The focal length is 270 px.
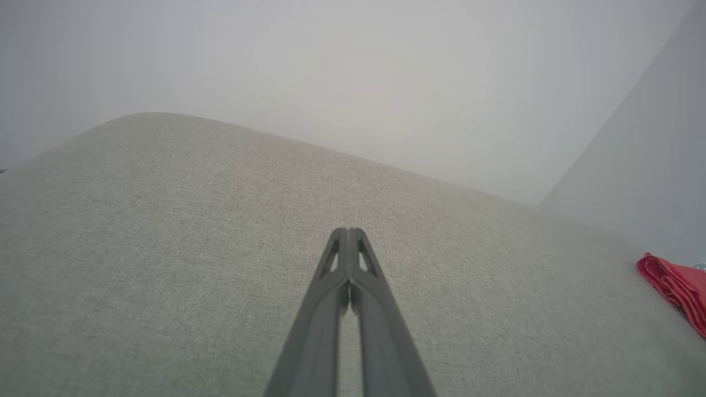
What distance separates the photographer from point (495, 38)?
558 mm

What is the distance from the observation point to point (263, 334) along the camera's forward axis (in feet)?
0.594

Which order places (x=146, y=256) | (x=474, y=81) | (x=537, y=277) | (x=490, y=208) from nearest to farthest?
(x=146, y=256) < (x=537, y=277) < (x=490, y=208) < (x=474, y=81)

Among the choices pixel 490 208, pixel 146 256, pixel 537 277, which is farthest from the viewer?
pixel 490 208

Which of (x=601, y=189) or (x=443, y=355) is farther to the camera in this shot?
(x=601, y=189)

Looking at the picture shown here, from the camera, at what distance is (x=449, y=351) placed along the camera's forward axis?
210 mm

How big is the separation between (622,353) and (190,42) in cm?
83.7

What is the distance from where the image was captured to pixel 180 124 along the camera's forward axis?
0.417 meters

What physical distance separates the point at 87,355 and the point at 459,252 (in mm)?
318

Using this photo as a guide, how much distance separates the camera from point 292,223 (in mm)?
272

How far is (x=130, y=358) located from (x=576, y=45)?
2.769ft

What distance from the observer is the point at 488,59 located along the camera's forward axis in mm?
579

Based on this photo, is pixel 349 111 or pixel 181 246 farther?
pixel 349 111

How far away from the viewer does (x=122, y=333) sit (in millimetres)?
157

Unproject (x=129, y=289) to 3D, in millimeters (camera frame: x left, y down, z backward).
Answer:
(154, 70, -178)

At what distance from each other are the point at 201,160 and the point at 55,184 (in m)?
0.135

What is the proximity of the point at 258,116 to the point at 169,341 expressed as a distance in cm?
55.9

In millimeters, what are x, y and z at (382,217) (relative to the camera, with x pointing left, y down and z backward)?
(-34, 35, -321)

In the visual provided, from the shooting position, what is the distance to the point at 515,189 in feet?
2.504

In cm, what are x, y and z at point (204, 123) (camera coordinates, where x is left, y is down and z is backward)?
(24.8, -10.6, -44.3)

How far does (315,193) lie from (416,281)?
0.151 meters

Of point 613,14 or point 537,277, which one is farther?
point 613,14

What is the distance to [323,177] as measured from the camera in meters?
0.367
